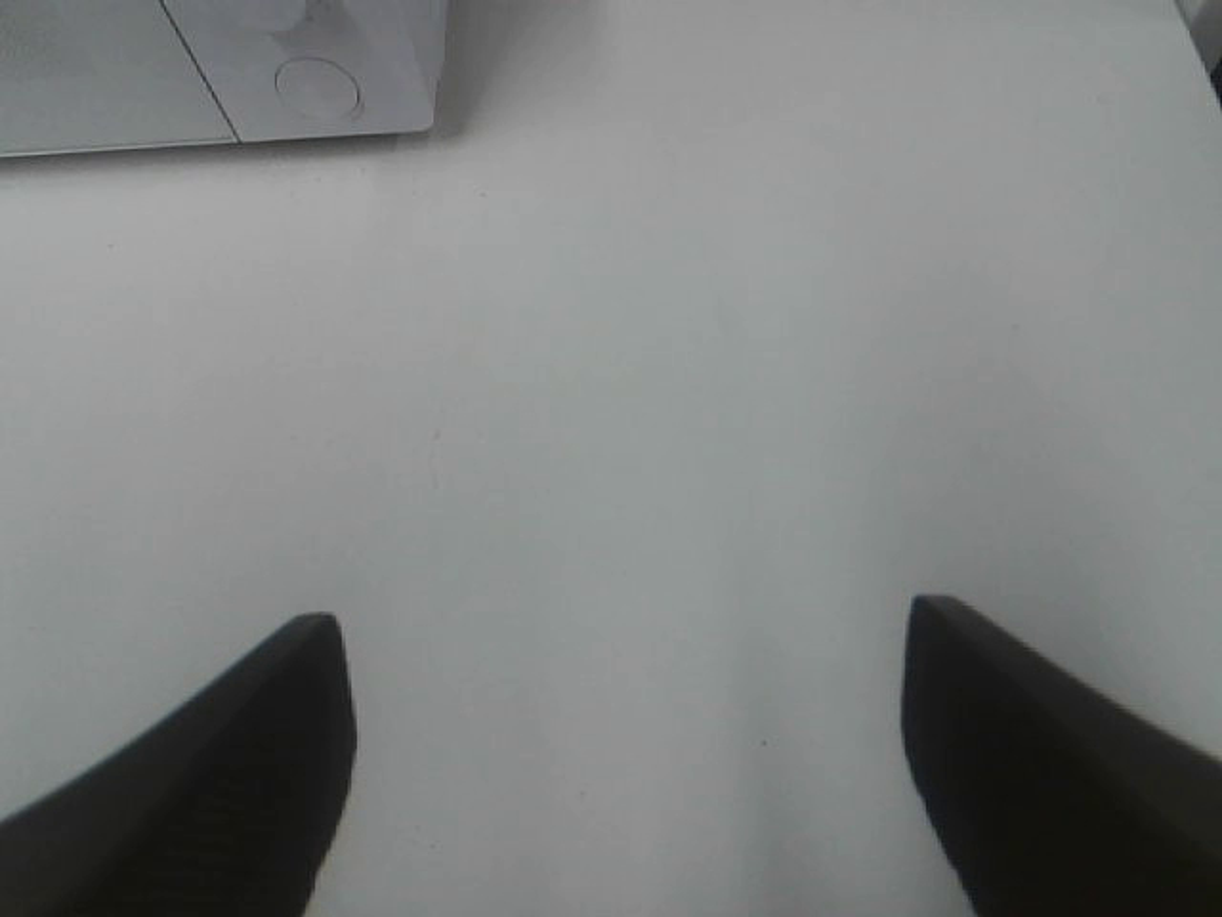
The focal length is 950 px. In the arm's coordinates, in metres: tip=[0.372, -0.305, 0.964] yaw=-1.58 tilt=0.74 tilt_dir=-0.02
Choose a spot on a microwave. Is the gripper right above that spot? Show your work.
Microwave: at (100, 75)
Spot straight below the gripper: (586, 757)
Offset right in the image ~ -0.212 m
Offset up in the image ~ 0.279 m
Image right, in the arm's axes = (cos(yaw), sin(yaw)) = (cos(-1.58), sin(-1.58)) = (-0.009, -1.000)
Image up, in the arm's axes = (-sin(yaw), cos(yaw)) = (1.000, -0.009)
Move = offset right * image right + offset up * image up = -0.212 * (-0.009, -1.000) + 0.279 * (1.000, -0.009) = (0.281, 0.209) m
New position = tip + move = (0.372, -0.305) + (0.281, 0.209) = (0.653, -0.096) m
Distance to move = sqrt(0.281**2 + 0.209**2) = 0.350 m
Lined up (within 0.02 m)? 0.350 >= 0.02, so no
